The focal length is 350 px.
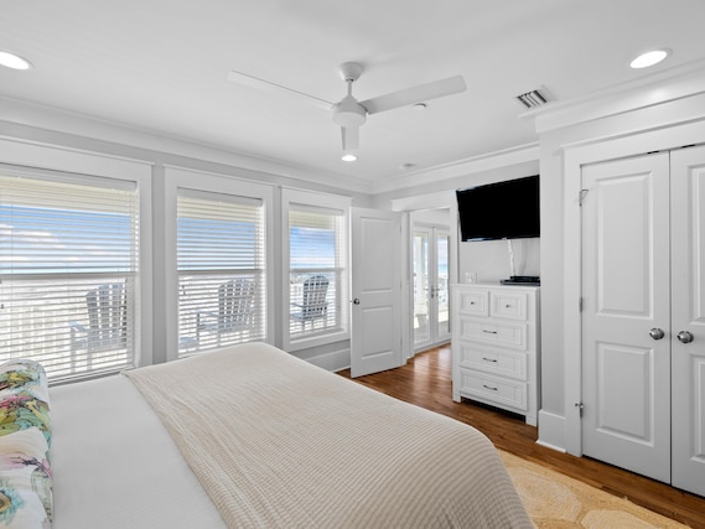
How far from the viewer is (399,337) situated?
4.67 m

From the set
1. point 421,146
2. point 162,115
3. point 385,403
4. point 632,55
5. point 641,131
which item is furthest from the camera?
point 421,146

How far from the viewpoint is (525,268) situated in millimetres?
3483

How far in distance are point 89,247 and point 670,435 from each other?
424 cm

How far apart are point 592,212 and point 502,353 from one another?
1450 millimetres

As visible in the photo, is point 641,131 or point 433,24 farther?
point 641,131

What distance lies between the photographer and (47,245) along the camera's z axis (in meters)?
2.63

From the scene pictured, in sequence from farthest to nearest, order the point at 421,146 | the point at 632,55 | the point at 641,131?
the point at 421,146
the point at 641,131
the point at 632,55

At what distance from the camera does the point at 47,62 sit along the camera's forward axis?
1995mm

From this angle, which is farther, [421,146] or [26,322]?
[421,146]

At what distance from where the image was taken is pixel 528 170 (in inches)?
133

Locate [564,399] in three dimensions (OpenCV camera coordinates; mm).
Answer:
(1578, 1003, 2558)

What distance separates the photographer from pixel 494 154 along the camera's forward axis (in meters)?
3.53

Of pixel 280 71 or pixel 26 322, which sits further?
pixel 26 322

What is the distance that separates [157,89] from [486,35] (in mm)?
1992

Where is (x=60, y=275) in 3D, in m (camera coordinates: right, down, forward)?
(-2.17, 0.08, 2.67)

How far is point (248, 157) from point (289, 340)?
200 cm

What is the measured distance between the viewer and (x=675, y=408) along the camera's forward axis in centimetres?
209

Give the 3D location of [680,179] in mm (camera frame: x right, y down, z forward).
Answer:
(1979, -514, 2052)

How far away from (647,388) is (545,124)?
1947mm

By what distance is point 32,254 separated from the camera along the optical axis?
8.44 feet

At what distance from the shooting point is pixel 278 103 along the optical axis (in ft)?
8.11

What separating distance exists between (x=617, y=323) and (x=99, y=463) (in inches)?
113
